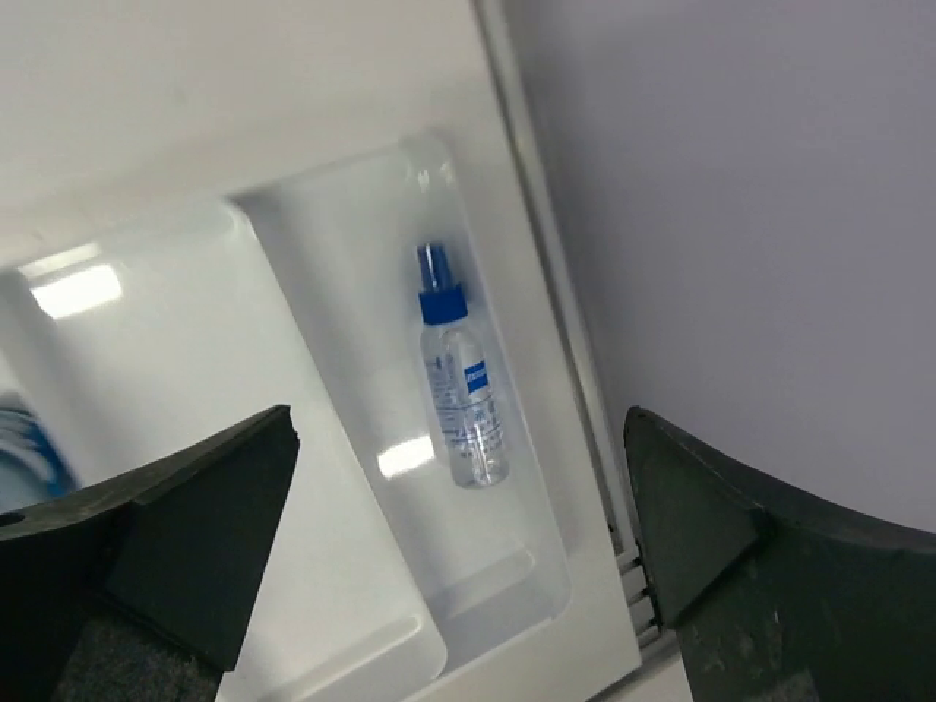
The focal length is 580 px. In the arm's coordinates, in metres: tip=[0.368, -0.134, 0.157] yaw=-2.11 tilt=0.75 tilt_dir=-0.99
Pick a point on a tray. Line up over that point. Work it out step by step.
Tray: pixel (174, 337)
Spot straight below the gripper: (358, 327)
Offset right in the picture ≈ -0.082 m
Offset up in the picture ≈ 0.001 m
Picture right, in the arm's axes = (cos(yaw), sin(yaw)) = (cos(-2.11), sin(-2.11)) = (-0.513, -0.858)
Picture up, in the arm's axes = (-sin(yaw), cos(yaw)) = (0.858, -0.513)
Move = offset right · picture right + offset up · picture up = -0.082 · (-0.513, -0.858) + 0.001 · (0.858, -0.513) = (0.043, 0.070) m
Goal = tip + move = (0.368, -0.134) + (0.043, 0.070) = (0.411, -0.064) m
Length of the move = √(0.043² + 0.070²) = 0.082 m
Lined up before moving (within 0.02 m)? 0.082 ≥ 0.02, so no
